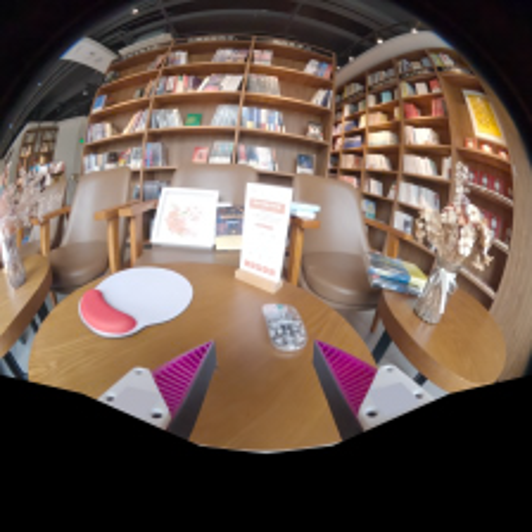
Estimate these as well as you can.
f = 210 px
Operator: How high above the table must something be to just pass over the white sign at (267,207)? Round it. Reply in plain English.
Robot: It reaches 0.21 meters.
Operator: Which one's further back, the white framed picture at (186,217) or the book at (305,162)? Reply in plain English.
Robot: The book, by depth.
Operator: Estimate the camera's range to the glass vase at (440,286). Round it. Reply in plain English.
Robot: Somewhere near 0.34 meters.
